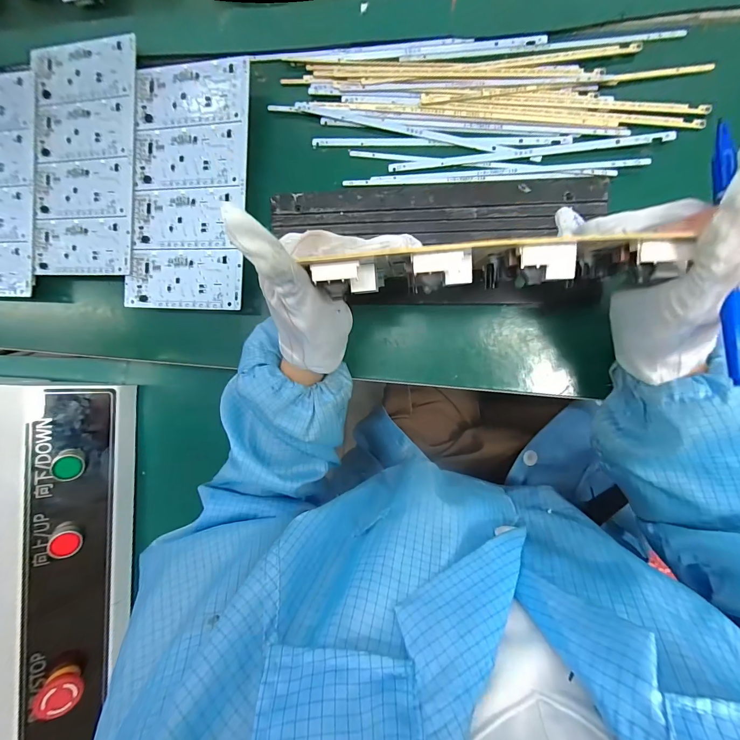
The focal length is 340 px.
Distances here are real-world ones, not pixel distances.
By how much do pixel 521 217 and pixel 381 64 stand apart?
0.181 metres

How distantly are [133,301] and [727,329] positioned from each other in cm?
44.6

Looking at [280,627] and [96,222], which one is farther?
[96,222]

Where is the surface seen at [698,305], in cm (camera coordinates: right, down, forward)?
(16.3, -3.2, 16.9)

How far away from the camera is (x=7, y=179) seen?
1.152ft

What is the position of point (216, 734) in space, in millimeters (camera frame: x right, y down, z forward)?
(-64, 152, 142)

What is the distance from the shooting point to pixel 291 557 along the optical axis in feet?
0.685

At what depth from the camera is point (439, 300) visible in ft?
0.968

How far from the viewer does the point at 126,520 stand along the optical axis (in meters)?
0.402

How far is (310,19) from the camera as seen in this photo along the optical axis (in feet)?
1.018

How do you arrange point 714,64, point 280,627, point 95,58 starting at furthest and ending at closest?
point 95,58 → point 714,64 → point 280,627

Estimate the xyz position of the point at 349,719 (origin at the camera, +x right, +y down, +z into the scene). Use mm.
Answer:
(-9, 145, 141)

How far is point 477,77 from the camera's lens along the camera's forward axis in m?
0.282

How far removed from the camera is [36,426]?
350 millimetres

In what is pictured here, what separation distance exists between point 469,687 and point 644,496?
220mm

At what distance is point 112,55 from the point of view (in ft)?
1.055

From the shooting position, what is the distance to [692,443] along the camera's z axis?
21.0cm

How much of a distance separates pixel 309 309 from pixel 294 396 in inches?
3.11

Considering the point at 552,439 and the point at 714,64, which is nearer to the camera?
the point at 714,64

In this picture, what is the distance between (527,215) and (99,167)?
1.312 ft

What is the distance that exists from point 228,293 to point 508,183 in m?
0.259

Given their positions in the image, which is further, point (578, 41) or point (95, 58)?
point (95, 58)

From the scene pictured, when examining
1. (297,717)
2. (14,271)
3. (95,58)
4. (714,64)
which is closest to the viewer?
(297,717)
